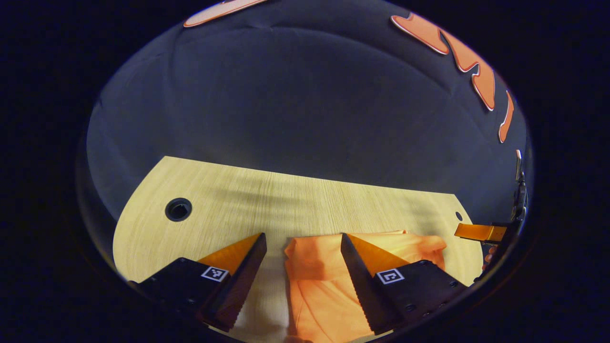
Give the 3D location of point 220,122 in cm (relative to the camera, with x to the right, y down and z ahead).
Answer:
(-14.7, -10.3, 22.2)

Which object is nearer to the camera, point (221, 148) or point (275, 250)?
point (275, 250)

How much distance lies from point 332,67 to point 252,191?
10.52 inches

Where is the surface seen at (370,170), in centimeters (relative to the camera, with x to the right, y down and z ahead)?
(13.8, -0.9, 30.3)

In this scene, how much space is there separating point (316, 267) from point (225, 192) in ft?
0.68

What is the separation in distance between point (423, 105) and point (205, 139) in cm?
41.0

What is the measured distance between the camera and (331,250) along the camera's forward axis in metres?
0.20

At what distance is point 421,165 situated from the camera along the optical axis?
0.28 metres

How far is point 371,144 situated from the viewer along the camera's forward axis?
0.25 meters

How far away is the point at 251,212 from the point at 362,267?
7.71 inches

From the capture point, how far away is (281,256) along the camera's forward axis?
0.18 meters

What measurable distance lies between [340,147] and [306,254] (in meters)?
0.21

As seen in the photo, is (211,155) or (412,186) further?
(412,186)

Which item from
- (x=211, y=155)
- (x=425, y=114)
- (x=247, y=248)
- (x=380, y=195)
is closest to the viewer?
(x=247, y=248)

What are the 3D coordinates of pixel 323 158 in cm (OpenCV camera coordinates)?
(3.5, -3.4, 27.9)

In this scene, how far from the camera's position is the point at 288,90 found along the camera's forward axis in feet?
0.62

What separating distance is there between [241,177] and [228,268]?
23.6 cm

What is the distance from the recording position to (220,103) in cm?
19.6

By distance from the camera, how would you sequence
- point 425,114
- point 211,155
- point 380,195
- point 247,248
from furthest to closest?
point 380,195 > point 211,155 > point 425,114 > point 247,248

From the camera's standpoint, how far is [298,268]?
0.557ft

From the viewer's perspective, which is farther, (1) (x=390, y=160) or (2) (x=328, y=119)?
(1) (x=390, y=160)

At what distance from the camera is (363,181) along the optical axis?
33.3cm

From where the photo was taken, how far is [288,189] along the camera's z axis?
292mm
